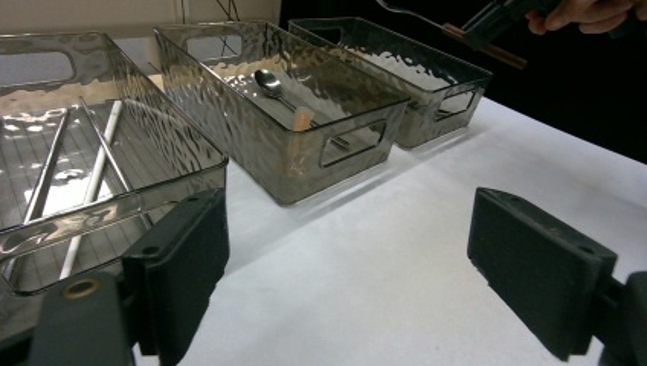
Q1. Which one's further back, pixel (496, 202) or pixel (504, 348)? Format: JSON
A1. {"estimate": "pixel (504, 348)"}

Q2. Need the closer of pixel (51, 252) and pixel (522, 253) to the camera. Format: JSON
A2. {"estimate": "pixel (522, 253)"}

Q3. how far away is pixel (478, 154) from the camera in this shot
Report lengths in centimetres. Format: JSON
A3. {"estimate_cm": 41.7}

